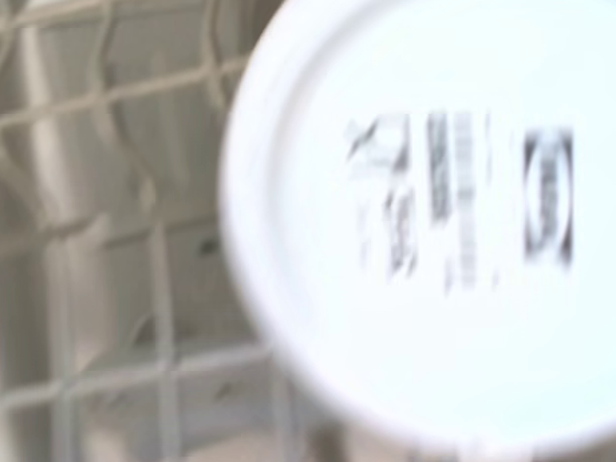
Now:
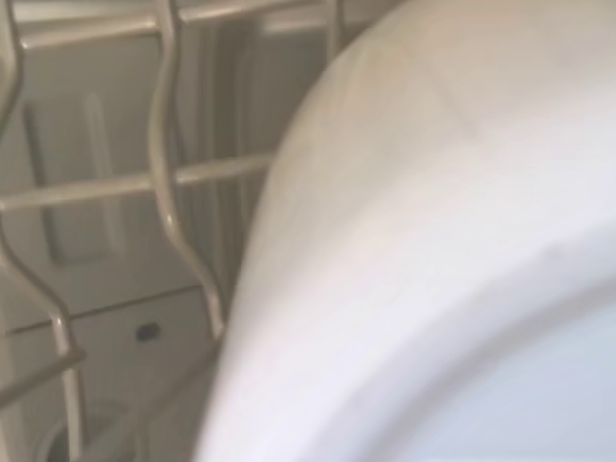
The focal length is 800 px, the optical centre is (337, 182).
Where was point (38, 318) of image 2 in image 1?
[126, 231]
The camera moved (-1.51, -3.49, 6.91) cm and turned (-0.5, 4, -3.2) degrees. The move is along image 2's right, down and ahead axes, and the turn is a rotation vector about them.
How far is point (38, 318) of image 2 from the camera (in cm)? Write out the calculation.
Match in image 1: (126, 231)
Lens distortion: small
With the camera's turn undone = (126, 231) rotated by (0.5, -4, 3.2) degrees = (63, 211)
Shift in y = 211 - 318 = -107 px
Pixels from centre = 211 - 182 = 29 px
Depth = (focal length · move down - pixels from centre · move ahead) / shift = (800 · (-3.49) - 29 · 6.91) / (-107) = (-2792 - 200.39) / (-107) = -2992.39 / (-107) = 28.0 cm
